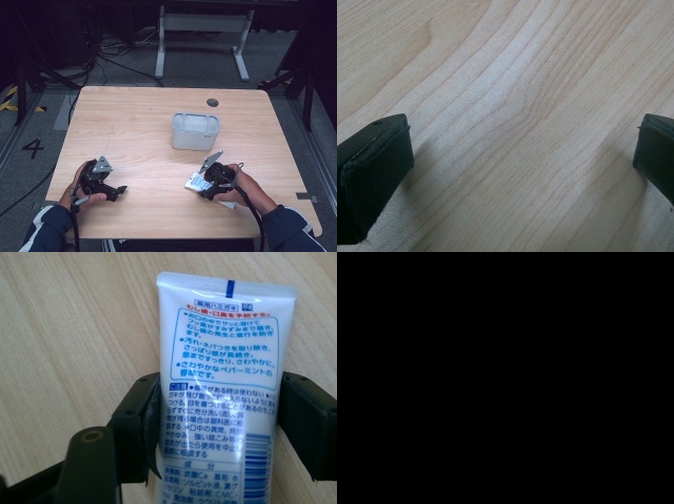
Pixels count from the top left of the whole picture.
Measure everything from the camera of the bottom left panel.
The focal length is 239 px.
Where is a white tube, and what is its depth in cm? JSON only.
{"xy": [224, 335], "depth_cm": 8.1}
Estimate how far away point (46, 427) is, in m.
0.11
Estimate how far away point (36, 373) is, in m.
0.11
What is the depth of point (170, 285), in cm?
8.6
